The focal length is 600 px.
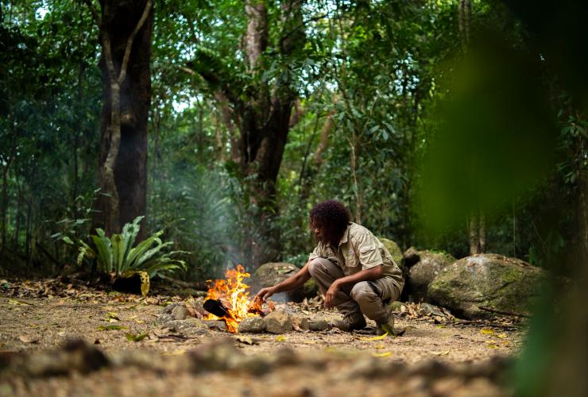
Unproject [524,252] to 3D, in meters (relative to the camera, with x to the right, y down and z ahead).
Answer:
(3.13, 0.73, 8.23)

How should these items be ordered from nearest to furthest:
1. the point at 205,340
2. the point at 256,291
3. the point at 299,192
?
the point at 205,340 < the point at 256,291 < the point at 299,192

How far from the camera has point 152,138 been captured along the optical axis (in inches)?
413

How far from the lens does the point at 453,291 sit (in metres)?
5.48

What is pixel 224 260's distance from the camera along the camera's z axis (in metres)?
8.71

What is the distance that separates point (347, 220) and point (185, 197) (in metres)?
5.00

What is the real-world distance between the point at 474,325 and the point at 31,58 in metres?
6.37

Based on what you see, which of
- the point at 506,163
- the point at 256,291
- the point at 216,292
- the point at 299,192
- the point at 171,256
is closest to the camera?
the point at 506,163

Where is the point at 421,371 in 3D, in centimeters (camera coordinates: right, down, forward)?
(25, 34, 120)

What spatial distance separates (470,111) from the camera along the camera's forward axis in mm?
559

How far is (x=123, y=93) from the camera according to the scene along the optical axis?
7.17 m

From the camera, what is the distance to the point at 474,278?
17.8 ft

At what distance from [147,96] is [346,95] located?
246 cm

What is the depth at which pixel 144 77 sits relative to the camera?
24.2 feet

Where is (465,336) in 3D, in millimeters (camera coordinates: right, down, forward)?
(1216, 979, 4293)

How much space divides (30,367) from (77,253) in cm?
621

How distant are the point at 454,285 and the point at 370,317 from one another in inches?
67.4

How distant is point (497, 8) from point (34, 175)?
28.8 feet

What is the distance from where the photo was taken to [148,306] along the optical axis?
546cm

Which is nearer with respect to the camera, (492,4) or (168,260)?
(492,4)

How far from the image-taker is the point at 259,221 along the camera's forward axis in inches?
348

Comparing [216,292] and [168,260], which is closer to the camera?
[216,292]
